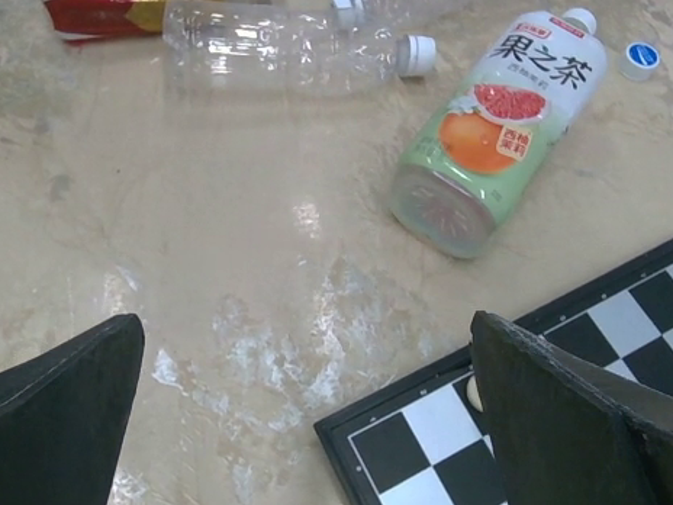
[request] Looking at this photo's reflection in a mirror, which side of the picture is the bottle located at [464, 173] on, left or right?
A) left
B) right
[reply] A)
[request] Does the bottle located at [464, 173] fall inside the right half of the frame?
A) no
B) yes
[reply] B)
